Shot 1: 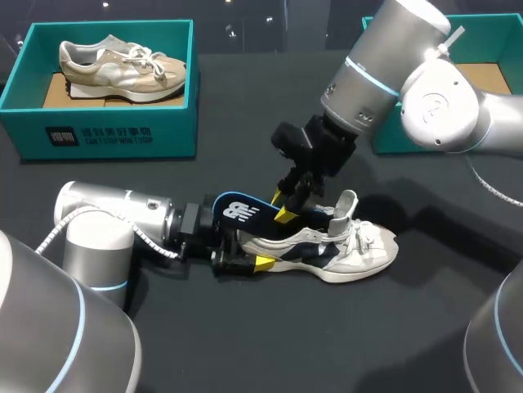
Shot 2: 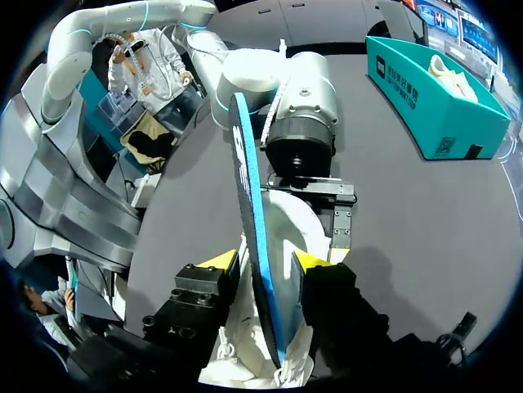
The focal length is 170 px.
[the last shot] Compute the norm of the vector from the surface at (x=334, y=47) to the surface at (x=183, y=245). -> about 263.2 cm
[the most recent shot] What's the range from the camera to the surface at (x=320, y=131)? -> about 14.8 cm
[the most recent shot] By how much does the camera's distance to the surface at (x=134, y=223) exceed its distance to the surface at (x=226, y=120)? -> about 27.2 cm
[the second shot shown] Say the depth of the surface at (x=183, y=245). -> about 27.8 cm
